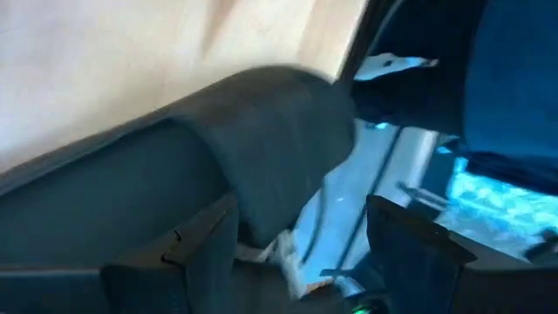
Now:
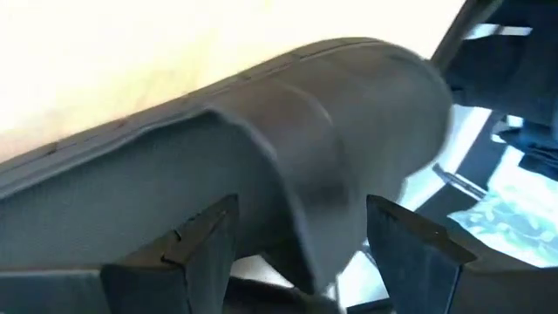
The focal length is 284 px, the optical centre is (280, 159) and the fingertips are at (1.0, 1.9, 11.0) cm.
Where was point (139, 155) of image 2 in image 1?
[117, 158]
